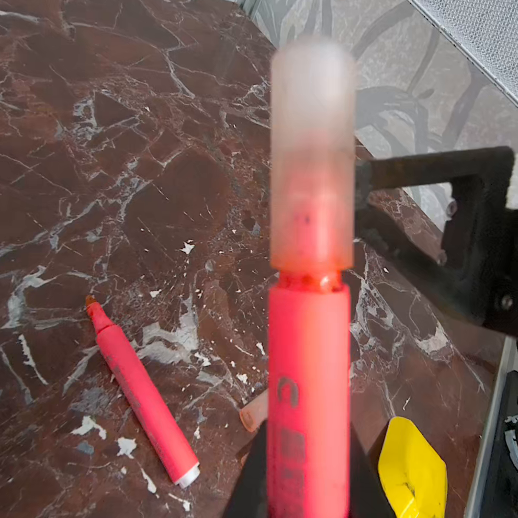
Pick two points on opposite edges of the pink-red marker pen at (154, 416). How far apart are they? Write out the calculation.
Real size: about 12.3 cm
Edge pixels: (89, 296), (191, 482)
Size in pixels = sqrt((191 - 89)^2 + (482 - 296)^2) = 212 px
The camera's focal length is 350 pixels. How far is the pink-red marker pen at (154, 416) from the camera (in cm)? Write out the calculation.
Distance from the camera = focal length * real size / size in pixels = 350 * 12.3 / 212 = 20.3 cm
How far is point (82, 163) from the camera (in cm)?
29.1
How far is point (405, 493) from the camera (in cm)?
24.6
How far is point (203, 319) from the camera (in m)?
0.271
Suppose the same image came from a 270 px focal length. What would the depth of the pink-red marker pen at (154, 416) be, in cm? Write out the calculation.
Distance from the camera = focal length * real size / size in pixels = 270 * 12.3 / 212 = 15.7 cm
